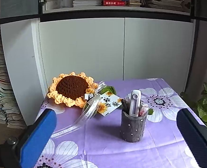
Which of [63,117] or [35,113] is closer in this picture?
[63,117]

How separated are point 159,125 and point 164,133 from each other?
4.1 cm

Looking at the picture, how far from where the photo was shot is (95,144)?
0.39 metres

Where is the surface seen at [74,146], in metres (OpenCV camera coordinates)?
(-0.084, 0.178, 0.376)

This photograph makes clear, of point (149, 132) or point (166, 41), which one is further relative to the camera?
point (166, 41)

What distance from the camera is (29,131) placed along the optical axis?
0.08 metres

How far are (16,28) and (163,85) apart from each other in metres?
0.86

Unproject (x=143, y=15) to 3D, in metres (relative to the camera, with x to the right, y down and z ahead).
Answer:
(0.240, -0.419, 0.793)

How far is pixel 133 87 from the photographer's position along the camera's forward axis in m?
0.67

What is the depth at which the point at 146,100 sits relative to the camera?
56.9cm

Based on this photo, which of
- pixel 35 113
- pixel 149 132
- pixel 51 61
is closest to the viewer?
pixel 149 132

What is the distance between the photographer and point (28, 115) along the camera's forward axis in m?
0.97

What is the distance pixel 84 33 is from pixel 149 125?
614 millimetres

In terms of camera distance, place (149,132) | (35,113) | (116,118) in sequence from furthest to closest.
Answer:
(35,113) → (116,118) → (149,132)

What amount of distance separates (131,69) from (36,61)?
2.000ft

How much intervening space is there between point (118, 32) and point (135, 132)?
0.62 meters

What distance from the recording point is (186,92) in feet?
3.67

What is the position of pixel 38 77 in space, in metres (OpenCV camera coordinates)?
(-0.406, -0.035, 0.832)

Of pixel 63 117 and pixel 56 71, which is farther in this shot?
pixel 56 71

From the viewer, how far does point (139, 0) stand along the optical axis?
814 millimetres

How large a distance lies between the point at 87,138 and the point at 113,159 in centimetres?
10.5

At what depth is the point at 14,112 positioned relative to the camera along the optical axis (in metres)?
1.03

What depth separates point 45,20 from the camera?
2.468ft
